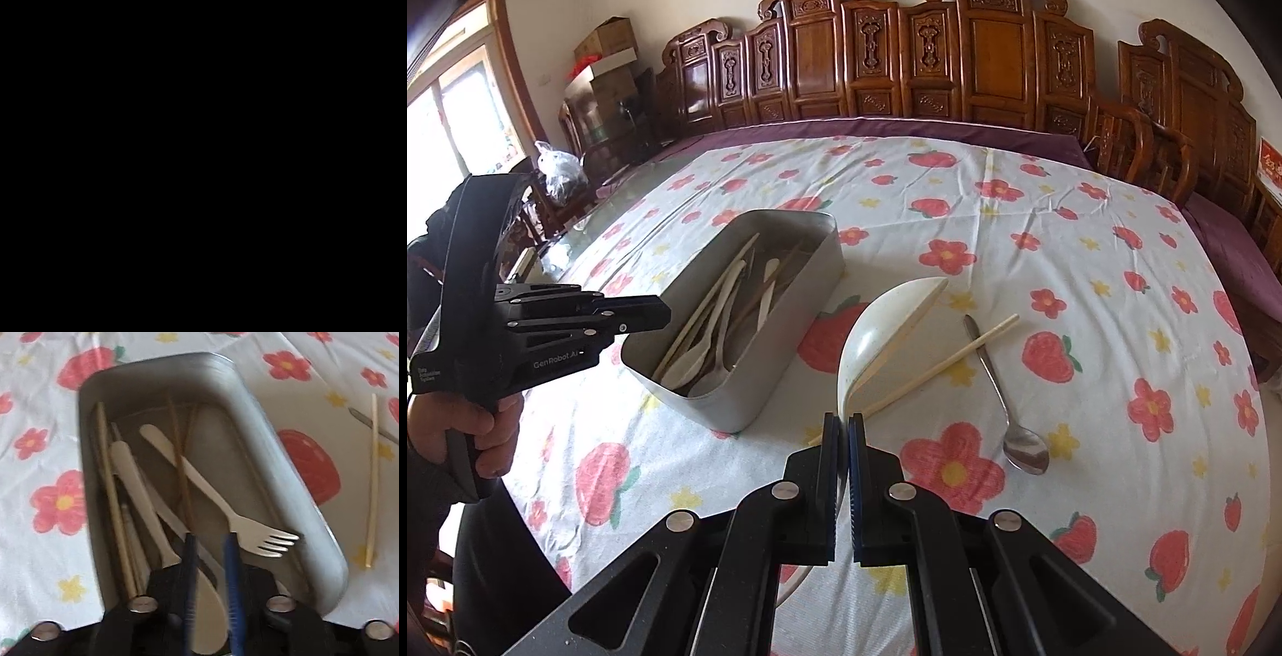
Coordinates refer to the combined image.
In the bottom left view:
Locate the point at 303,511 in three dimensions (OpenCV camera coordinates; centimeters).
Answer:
(6.1, 1.1, 18.2)

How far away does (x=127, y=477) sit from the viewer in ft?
0.71

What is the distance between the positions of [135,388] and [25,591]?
17.8cm

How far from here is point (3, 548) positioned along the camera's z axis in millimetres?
204

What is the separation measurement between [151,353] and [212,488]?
0.19 meters

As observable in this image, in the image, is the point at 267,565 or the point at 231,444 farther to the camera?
the point at 231,444

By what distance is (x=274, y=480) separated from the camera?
214 millimetres

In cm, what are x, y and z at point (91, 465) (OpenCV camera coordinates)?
(-7.1, -1.8, 20.1)

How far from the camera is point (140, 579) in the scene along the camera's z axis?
0.19 meters

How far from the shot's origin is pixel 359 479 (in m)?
0.24

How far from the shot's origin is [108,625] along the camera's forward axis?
74mm

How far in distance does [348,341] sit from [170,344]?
0.24 meters

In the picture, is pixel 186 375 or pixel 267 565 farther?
pixel 186 375

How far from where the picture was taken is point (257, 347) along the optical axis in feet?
1.09

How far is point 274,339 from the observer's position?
34.4cm

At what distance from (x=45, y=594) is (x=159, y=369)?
7.44 inches

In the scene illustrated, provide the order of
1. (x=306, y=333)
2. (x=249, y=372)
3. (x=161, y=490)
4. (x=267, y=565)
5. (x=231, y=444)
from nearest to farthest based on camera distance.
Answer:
(x=267, y=565), (x=161, y=490), (x=231, y=444), (x=249, y=372), (x=306, y=333)
